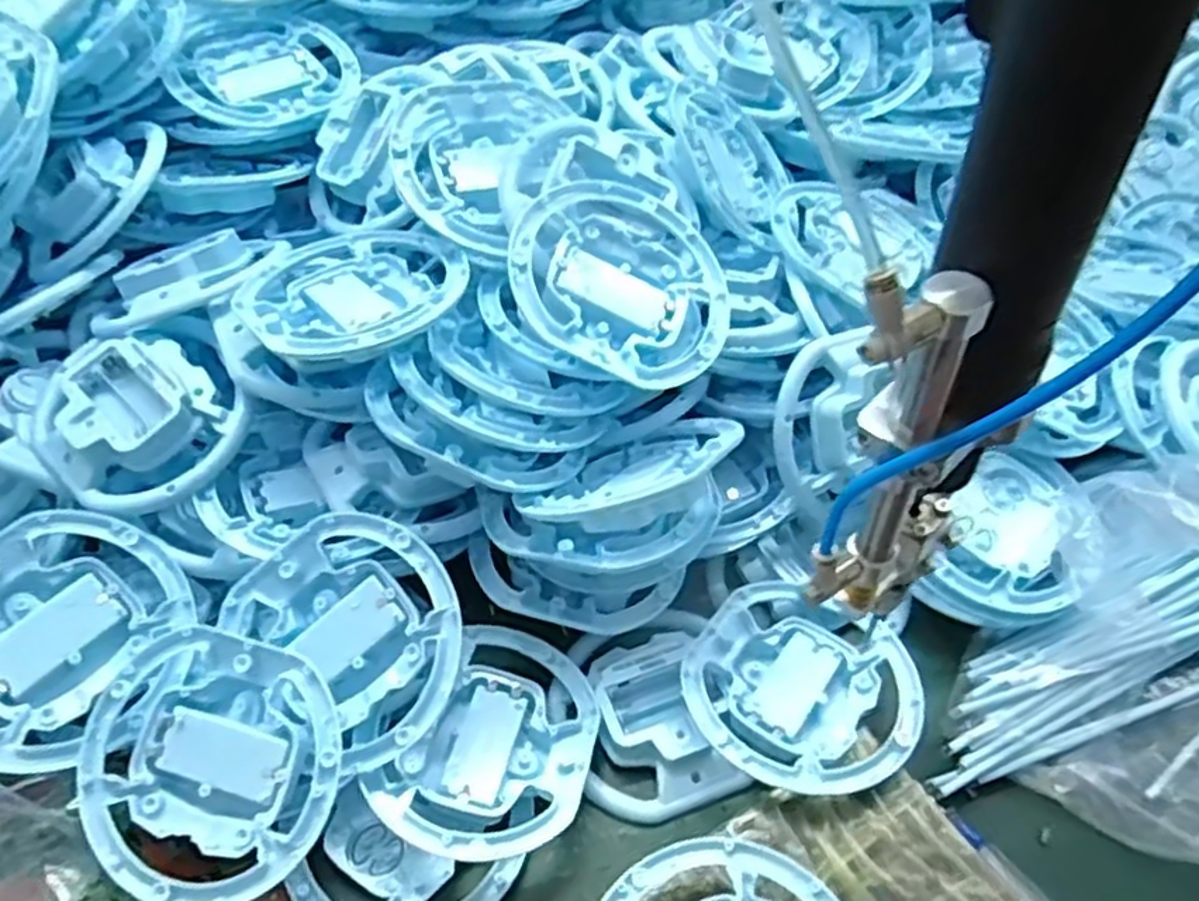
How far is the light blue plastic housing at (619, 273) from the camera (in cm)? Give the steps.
Edge pixels: (509, 286), (727, 286)
True span: about 10.1 cm
Span in the image = 727 - 509 = 218 px
Focal length: about 870 px
Depth = focal length * true span / span in the image = 870 * 10.1 / 218 = 40.3 cm
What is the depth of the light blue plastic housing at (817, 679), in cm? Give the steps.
Edge pixels: (682, 688), (923, 690)
True span: about 11.1 cm
Span in the image = sqrt((923 - 682)^2 + (690 - 688)^2) = 241 px
Depth = focal length * true span / span in the image = 870 * 11.1 / 241 = 40.1 cm
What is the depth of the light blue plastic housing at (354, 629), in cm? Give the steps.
Edge pixels: (284, 543), (434, 724)
True span: about 10.1 cm
Span in the image = sqrt((434 - 284)^2 + (724 - 543)^2) = 235 px
Depth = focal length * true span / span in the image = 870 * 10.1 / 235 = 37.4 cm
